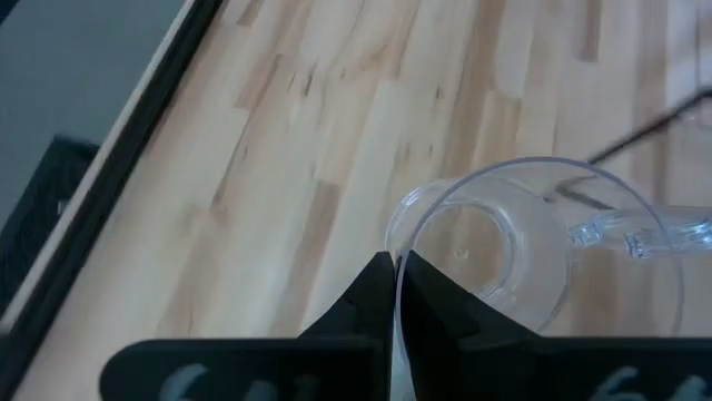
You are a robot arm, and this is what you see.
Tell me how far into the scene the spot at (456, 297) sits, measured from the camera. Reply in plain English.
3 inches, roughly.

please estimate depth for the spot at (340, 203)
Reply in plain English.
Roughly 15 inches.

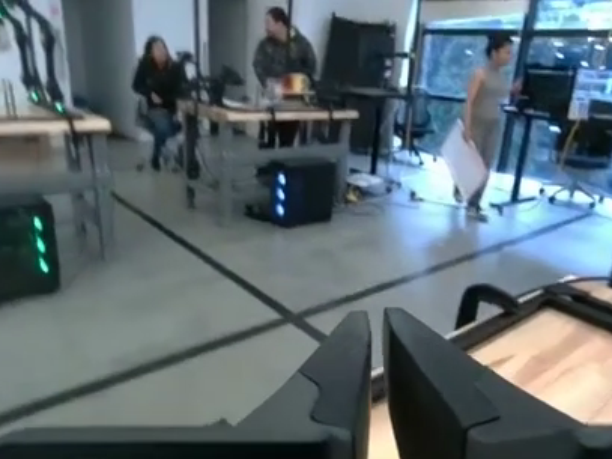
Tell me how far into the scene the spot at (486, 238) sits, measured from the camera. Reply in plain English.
148 inches, roughly.

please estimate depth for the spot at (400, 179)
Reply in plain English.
Roughly 208 inches.

